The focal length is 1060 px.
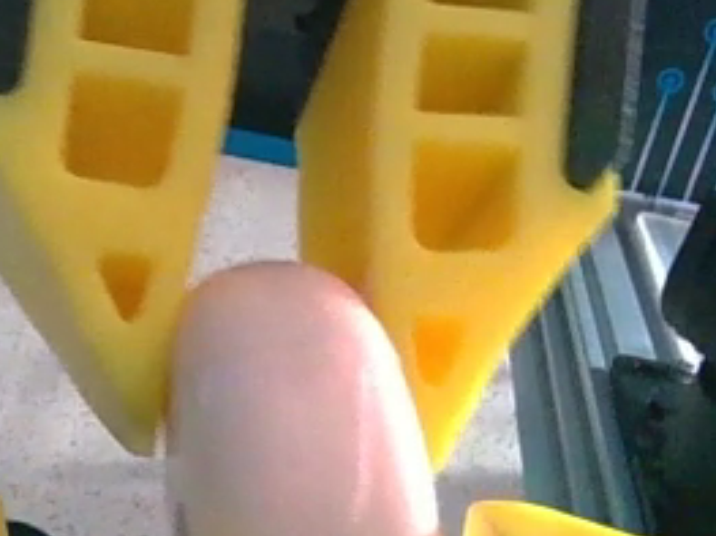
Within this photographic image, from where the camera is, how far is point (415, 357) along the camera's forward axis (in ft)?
0.335

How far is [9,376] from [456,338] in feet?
1.336

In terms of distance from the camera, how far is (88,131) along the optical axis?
101mm

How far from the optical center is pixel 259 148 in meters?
0.740

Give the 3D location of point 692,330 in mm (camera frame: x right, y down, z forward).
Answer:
(129, 23, 439)

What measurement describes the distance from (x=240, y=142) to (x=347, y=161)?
2.097 ft

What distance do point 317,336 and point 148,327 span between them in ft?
0.063

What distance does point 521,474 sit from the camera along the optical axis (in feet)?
1.608

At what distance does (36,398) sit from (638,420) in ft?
0.930

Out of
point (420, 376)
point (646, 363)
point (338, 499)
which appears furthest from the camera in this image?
point (646, 363)

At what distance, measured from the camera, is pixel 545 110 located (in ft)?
0.349

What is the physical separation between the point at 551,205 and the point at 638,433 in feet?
1.445

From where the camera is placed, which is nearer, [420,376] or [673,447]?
[420,376]

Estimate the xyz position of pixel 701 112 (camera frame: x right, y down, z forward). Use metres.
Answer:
(0.224, -0.104, 0.727)

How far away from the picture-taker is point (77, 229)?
3.71 inches

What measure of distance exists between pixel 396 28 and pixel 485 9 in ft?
0.053

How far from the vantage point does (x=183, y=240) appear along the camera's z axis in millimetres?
97

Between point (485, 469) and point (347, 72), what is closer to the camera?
point (347, 72)

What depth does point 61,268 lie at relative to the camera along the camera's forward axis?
0.094 m

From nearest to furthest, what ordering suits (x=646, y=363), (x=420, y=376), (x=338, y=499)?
(x=338, y=499) → (x=420, y=376) → (x=646, y=363)

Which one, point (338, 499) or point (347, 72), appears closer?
point (338, 499)

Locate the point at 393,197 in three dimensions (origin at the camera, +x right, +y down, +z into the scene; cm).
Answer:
(0.3, -0.7, 10.2)

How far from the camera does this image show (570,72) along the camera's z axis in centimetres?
10.8
